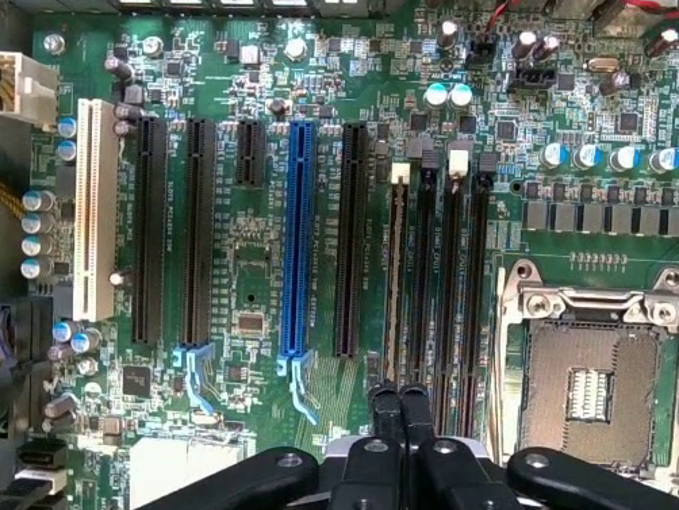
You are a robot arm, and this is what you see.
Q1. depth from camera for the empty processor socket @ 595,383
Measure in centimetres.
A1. ~20.2 cm

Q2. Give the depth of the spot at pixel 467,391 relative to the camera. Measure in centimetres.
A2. ~20.6 cm

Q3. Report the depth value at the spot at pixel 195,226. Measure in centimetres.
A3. ~21.0 cm

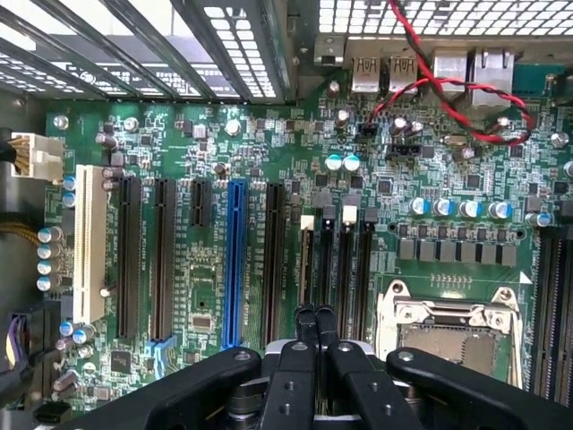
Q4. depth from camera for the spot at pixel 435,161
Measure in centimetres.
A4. ~18.6 cm

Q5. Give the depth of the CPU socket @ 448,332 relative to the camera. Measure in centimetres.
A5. ~18.7 cm

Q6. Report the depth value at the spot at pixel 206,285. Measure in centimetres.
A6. ~19.9 cm

